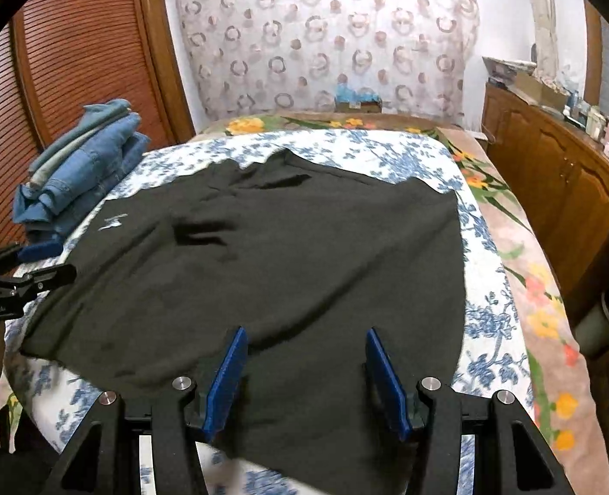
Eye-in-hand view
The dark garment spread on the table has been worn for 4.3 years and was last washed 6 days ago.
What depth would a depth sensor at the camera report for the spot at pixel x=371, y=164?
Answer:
31.5 centimetres
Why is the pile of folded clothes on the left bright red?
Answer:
It isn't red; it's blue.
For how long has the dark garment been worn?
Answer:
4.3 years
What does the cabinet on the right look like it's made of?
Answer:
Wood
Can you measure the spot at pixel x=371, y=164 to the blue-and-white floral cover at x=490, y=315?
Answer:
22.8 centimetres
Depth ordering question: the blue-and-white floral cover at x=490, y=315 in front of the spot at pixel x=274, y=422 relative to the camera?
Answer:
no
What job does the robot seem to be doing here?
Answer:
Folding clothes
